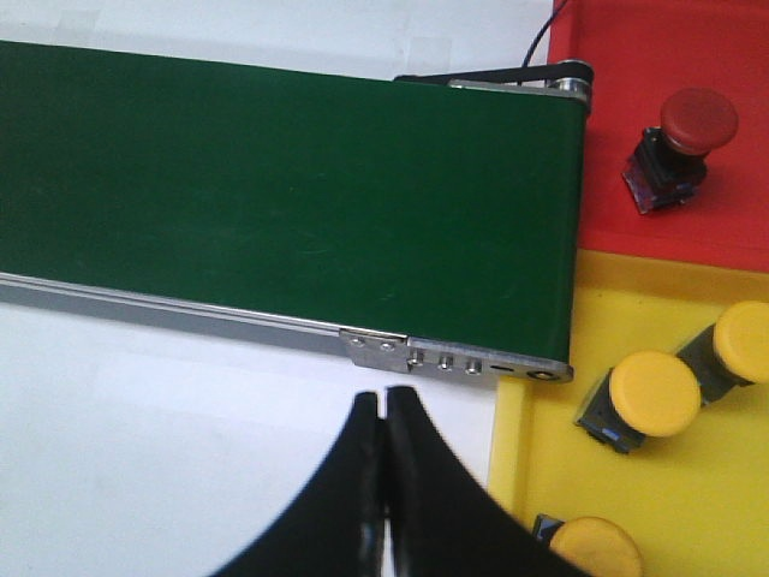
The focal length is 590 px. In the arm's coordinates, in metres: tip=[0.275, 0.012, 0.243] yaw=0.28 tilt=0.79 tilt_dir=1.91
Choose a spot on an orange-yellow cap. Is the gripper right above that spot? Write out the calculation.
Orange-yellow cap: at (589, 541)
Spot straight below the gripper: (418, 509)
Offset right in the picture ≈ 0.070 m
Offset up in the picture ≈ -0.017 m
Picture right, in the arm's axes = (cos(yaw), sin(yaw)) = (cos(0.28), sin(0.28)) = (0.961, 0.276)
Picture up, in the arm's axes = (-sin(yaw), cos(yaw)) = (-0.276, 0.961)
Move = offset right × picture right + offset up × picture up = 0.070 × (0.961, 0.276) + (-0.017) × (-0.276, 0.961) = (0.072, 0.003) m
Goal = tip + move = (0.275, 0.012) + (0.072, 0.003) = (0.347, 0.015) m
Length of the move = √(0.072² + 0.003²) = 0.072 m
Lined up (within 0.02 m)? 0.072 ≥ 0.02, so no
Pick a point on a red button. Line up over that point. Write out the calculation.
Red button: at (698, 117)
Spot straight below the gripper: (418, 509)
Offset right in the picture ≈ 0.155 m
Offset up in the picture ≈ 0.184 m
Picture right, in the arm's axes = (cos(yaw), sin(yaw)) = (cos(0.28), sin(0.28)) = (0.961, 0.276)
Picture up, in the arm's axes = (-sin(yaw), cos(yaw)) = (-0.276, 0.961)
Move = offset right × picture right + offset up × picture up = 0.155 × (0.961, 0.276) + 0.184 × (-0.276, 0.961) = (0.098, 0.220) m
Goal = tip + move = (0.275, 0.012) + (0.098, 0.220) = (0.373, 0.232) m
Length of the move = √(0.098² + 0.220²) = 0.241 m
Lined up already (within 0.02 m)? 0.241 ≥ 0.02, so no
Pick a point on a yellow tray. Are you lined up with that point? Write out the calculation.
Yellow tray: at (687, 493)
Spot straight below the gripper: (418, 509)
Offset right in the picture ≈ 0.141 m
Offset up in the picture ≈ 0.006 m
Picture right, in the arm's axes = (cos(yaw), sin(yaw)) = (cos(0.28), sin(0.28)) = (0.961, 0.276)
Picture up, in the arm's axes = (-sin(yaw), cos(yaw)) = (-0.276, 0.961)
Move = offset right × picture right + offset up × picture up = 0.141 × (0.961, 0.276) + 0.006 × (-0.276, 0.961) = (0.134, 0.045) m
Goal = tip + move = (0.275, 0.012) + (0.134, 0.045) = (0.409, 0.057) m
Length of the move = √(0.134² + 0.045²) = 0.141 m
Lined up (within 0.02 m)? 0.141 ≥ 0.02, so no
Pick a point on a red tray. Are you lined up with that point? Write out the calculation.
Red tray: at (650, 48)
Spot straight below the gripper: (418, 509)
Offset right in the picture ≈ 0.176 m
Offset up in the picture ≈ 0.302 m
Picture right, in the arm's axes = (cos(yaw), sin(yaw)) = (cos(0.28), sin(0.28)) = (0.961, 0.276)
Picture up, in the arm's axes = (-sin(yaw), cos(yaw)) = (-0.276, 0.961)
Move = offset right × picture right + offset up × picture up = 0.176 × (0.961, 0.276) + 0.302 × (-0.276, 0.961) = (0.086, 0.339) m
Goal = tip + move = (0.275, 0.012) + (0.086, 0.339) = (0.361, 0.351) m
Length of the move = √(0.086² + 0.339²) = 0.350 m
Lined up (within 0.02 m)? 0.350 ≥ 0.02, so no
